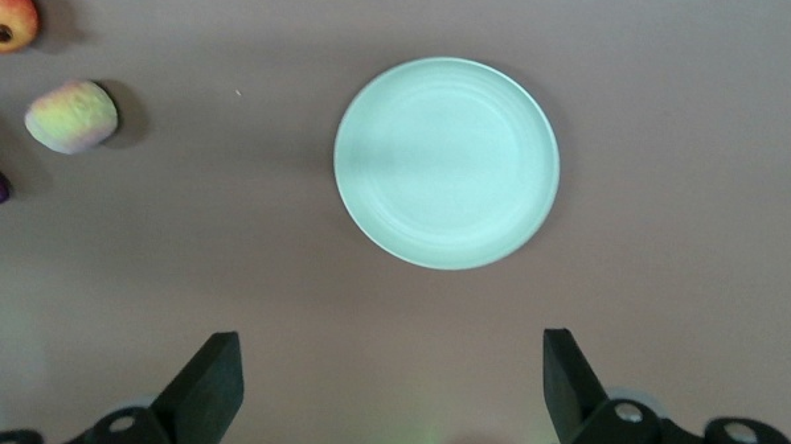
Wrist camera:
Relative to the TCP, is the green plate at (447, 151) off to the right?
Yes
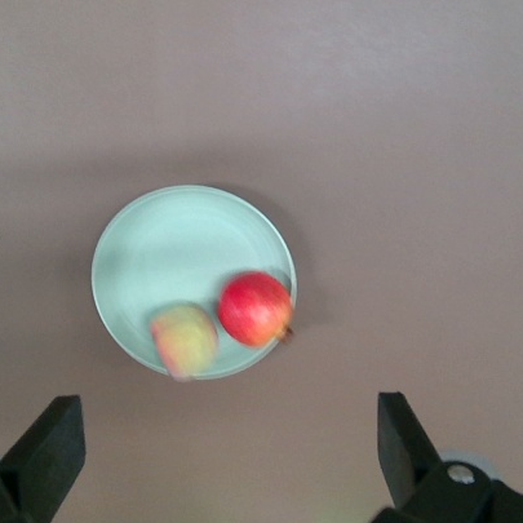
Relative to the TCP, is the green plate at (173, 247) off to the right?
No
